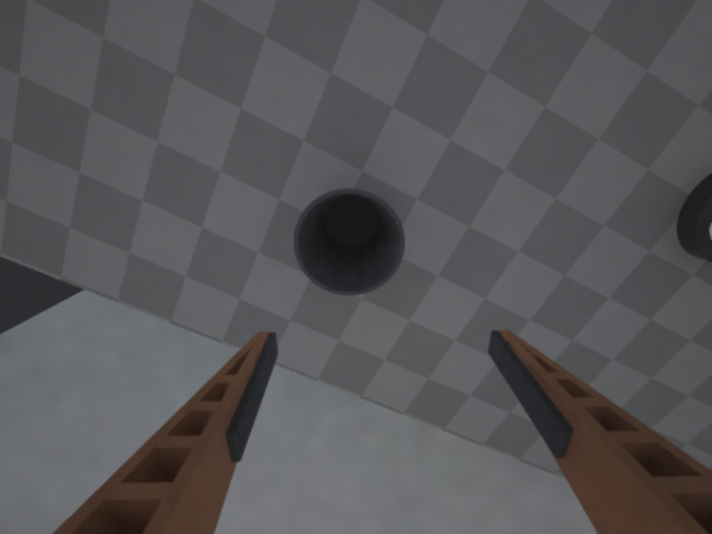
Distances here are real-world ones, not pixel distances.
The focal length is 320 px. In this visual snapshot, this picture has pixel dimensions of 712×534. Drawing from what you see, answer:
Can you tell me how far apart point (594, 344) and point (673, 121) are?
211mm

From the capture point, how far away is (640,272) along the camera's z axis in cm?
30.4

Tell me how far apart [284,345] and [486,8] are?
0.335 m

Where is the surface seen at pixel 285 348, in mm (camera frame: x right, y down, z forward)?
(-74, 86, 337)

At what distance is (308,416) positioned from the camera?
73.2 centimetres

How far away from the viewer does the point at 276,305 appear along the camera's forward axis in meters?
0.319

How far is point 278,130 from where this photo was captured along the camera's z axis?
262 millimetres

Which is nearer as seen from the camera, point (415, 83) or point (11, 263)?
point (415, 83)

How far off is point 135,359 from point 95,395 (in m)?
0.102

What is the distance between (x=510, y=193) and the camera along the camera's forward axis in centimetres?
27.8

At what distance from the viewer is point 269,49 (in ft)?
0.792

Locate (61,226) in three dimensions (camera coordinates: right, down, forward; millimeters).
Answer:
(-267, -37, 291)

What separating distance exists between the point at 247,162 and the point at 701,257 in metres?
0.407

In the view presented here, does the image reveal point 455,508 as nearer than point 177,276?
No

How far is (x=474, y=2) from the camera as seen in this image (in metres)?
0.231

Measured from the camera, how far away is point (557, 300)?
0.315m

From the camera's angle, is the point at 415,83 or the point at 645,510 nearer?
the point at 645,510
